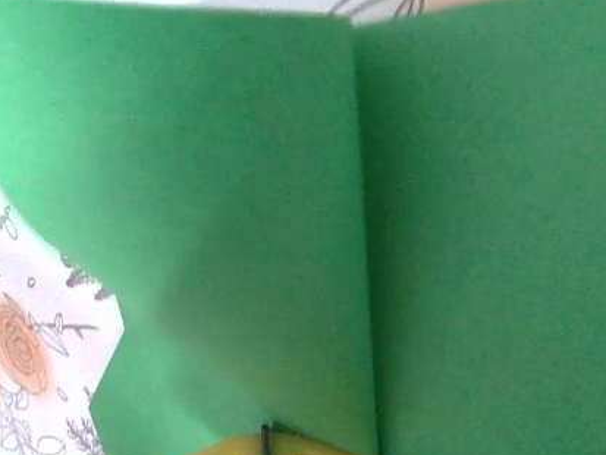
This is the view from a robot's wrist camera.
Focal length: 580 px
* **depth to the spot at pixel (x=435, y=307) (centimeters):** 6.6
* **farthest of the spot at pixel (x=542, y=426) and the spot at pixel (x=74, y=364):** spot at pixel (x=74, y=364)
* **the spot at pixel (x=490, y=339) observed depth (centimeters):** 6.3
